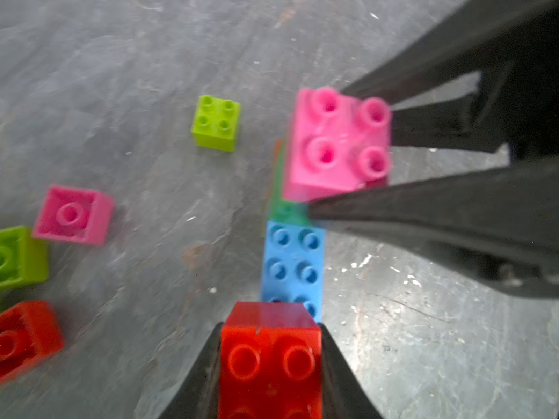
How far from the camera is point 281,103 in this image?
21.5 centimetres

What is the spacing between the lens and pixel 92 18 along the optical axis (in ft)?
0.691

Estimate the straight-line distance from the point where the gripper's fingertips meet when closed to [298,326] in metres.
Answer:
0.025

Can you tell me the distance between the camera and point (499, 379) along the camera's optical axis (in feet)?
0.587

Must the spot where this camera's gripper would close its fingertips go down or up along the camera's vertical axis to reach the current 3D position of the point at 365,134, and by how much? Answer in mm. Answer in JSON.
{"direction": "up", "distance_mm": 74}

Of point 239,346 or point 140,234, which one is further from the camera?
point 140,234

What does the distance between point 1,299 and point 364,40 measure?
36.2cm

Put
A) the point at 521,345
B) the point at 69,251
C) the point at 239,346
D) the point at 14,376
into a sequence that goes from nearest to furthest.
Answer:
the point at 239,346 < the point at 14,376 < the point at 69,251 < the point at 521,345

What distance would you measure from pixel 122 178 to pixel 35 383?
0.440 feet

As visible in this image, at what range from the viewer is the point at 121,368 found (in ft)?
0.486

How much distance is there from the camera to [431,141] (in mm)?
100

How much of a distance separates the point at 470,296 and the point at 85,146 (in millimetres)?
326

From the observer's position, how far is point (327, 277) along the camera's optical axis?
0.592 ft

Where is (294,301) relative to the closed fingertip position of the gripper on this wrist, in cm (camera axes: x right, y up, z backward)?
(1.1, 0.8, -2.2)

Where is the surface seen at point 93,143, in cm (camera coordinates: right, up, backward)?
(-14.9, 5.0, -18.2)

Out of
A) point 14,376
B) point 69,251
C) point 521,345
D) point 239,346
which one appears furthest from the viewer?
point 521,345

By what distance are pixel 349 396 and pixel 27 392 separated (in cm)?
20.1

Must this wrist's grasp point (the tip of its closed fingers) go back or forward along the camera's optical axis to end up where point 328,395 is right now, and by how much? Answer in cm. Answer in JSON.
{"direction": "back", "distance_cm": 2.6}

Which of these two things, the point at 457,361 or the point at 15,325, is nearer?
the point at 15,325

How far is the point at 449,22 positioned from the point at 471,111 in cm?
3.9

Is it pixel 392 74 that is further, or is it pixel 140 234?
pixel 140 234

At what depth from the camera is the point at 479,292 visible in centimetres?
19.4

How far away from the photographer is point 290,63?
0.227m

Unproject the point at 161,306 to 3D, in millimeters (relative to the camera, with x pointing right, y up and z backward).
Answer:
(-82, -64, -160)

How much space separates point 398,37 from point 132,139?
28.0cm

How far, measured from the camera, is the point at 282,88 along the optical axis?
0.219 m

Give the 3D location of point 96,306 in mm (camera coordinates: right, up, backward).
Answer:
(-125, -62, -155)
